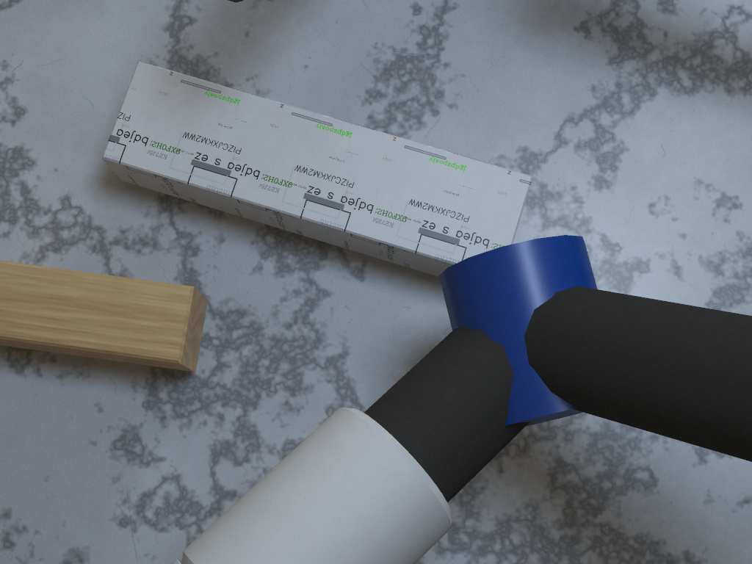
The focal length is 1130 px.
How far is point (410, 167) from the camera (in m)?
0.493
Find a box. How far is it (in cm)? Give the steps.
Position in the image: (311, 172)
Opposite edges: (117, 118), (515, 235)
Size in the image = √((515 − 117)² + (235 − 118)²) = 415 px
True size ≈ 18.3 cm
Depth = focal length × true size / size in the image = 1130 × 18.3 / 415 = 49.8 cm
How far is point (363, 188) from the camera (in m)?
0.492
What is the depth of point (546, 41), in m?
0.542
